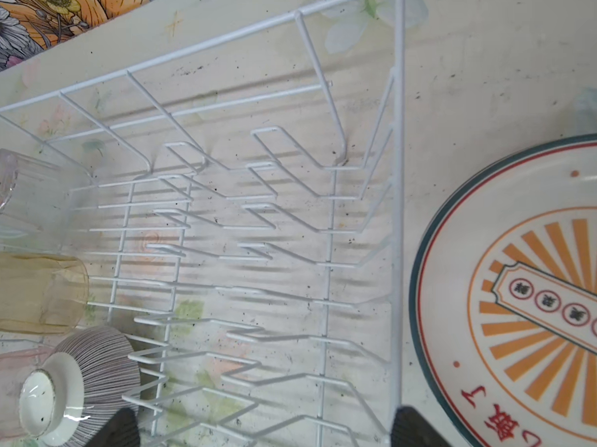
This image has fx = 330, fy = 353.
If the robot was trying to centre the top plate at (578, 294), did its aim overshoot to the right?
=> No
From which side should air be blown at the top plate at (578, 294) to move it away from the photo's middle, right or left?
=> Left
